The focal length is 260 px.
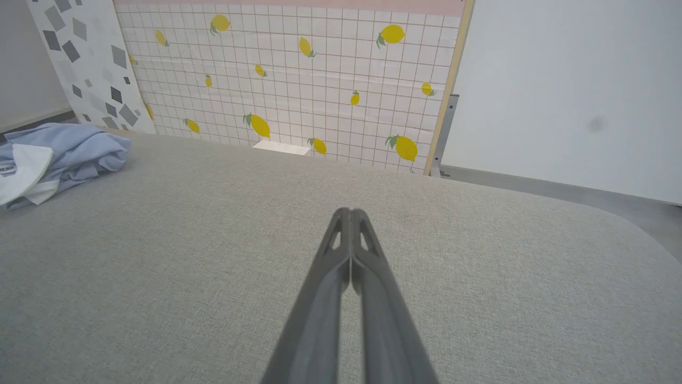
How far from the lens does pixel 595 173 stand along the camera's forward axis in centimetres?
101.0

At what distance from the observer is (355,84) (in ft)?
2.918

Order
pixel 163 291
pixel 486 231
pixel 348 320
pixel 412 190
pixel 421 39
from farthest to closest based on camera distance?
pixel 421 39, pixel 412 190, pixel 486 231, pixel 163 291, pixel 348 320

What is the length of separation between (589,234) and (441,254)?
0.242m

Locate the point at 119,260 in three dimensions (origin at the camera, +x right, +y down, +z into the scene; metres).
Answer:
(-0.241, 0.075, 0.278)

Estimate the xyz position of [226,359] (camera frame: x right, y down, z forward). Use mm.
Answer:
(-93, 137, 210)

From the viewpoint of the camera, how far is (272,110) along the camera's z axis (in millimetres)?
1022

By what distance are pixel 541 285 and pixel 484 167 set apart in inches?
37.30

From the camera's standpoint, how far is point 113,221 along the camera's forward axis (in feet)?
1.063

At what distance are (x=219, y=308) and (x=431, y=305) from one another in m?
0.198

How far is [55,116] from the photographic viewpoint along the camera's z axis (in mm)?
1470

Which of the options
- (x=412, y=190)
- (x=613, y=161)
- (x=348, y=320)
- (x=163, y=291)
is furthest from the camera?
(x=613, y=161)

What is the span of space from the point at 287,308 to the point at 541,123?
1.138 meters

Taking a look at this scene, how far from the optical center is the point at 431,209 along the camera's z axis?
0.382m

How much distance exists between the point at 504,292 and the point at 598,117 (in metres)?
1.054

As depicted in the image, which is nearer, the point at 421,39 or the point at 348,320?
the point at 348,320

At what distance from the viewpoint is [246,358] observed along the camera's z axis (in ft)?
0.694

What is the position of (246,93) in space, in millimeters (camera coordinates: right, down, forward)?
(-364, -374, 1012)

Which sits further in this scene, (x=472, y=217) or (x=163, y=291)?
(x=472, y=217)

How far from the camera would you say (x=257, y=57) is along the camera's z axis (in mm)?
926

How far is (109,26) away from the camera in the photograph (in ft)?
3.290

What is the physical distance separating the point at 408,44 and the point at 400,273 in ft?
2.451

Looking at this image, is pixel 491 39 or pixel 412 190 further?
pixel 491 39
